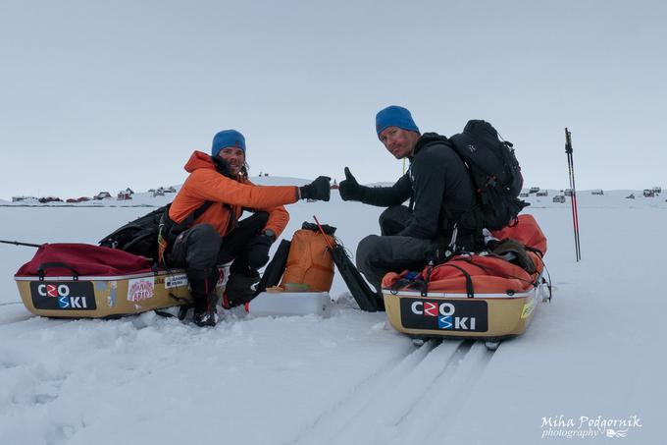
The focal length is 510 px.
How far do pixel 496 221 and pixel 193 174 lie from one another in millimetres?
2378

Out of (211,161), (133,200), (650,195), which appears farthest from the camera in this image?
(650,195)

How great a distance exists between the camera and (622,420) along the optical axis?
1.88 meters

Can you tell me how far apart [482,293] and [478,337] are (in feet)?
0.94

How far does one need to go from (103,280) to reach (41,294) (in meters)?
0.48

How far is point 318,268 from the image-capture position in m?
4.28

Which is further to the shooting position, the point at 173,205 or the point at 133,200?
the point at 133,200

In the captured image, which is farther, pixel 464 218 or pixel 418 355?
pixel 464 218

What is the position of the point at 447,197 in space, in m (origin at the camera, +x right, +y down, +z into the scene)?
(0.81, -0.17, 3.58)

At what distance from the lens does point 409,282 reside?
9.93 ft

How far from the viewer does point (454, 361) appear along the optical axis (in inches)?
107

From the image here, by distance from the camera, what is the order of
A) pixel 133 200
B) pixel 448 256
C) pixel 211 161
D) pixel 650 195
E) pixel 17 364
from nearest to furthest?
1. pixel 17 364
2. pixel 448 256
3. pixel 211 161
4. pixel 133 200
5. pixel 650 195

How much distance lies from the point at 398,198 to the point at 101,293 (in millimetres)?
2730

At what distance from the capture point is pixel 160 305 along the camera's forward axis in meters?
3.85

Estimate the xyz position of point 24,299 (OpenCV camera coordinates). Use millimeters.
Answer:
(-2162, 534, 3543)

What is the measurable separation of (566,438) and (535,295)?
1597mm

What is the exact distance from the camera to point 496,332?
2875 mm

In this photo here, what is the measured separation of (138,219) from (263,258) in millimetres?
1182

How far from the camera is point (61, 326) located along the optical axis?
3.31 metres

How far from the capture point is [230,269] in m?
4.73

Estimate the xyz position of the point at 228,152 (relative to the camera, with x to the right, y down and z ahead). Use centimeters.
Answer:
(-92, -61, 443)

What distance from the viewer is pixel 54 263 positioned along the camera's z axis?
136 inches
